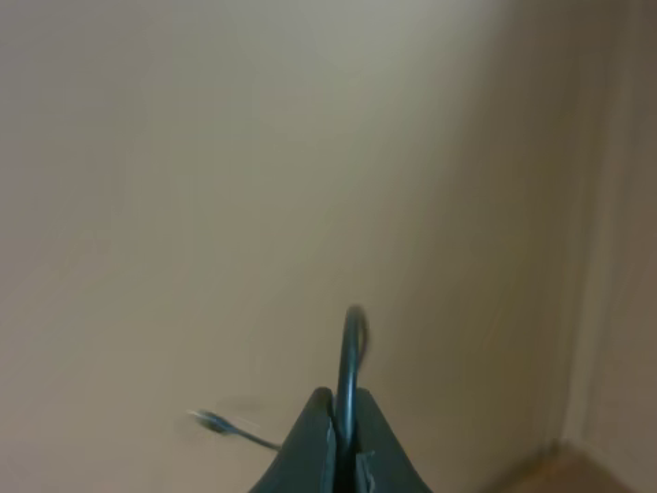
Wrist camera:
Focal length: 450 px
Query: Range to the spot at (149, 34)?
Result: Roughly 25.1 centimetres.
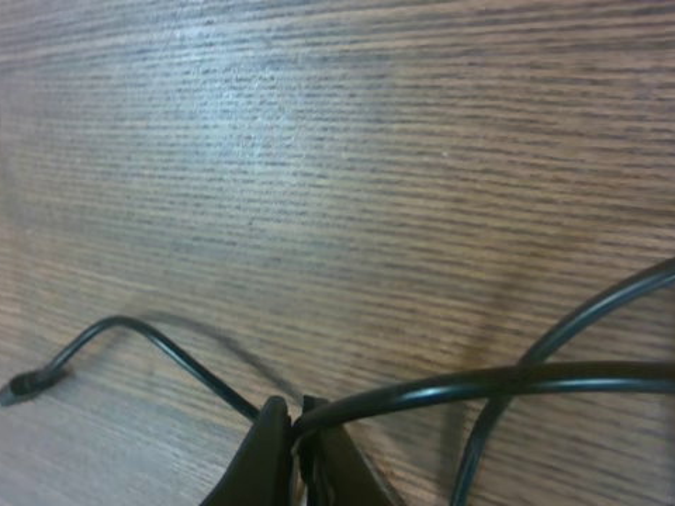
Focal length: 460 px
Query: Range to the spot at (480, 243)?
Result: Roughly 10.1 centimetres.
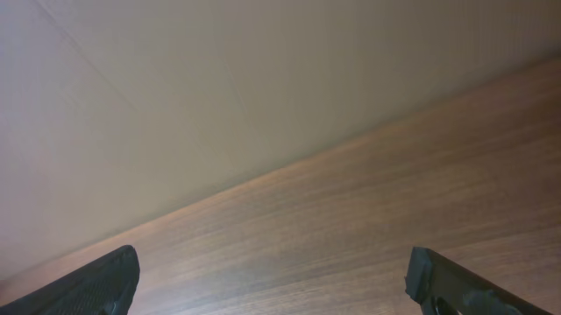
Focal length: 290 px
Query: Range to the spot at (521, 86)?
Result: Roughly 44.0 centimetres.
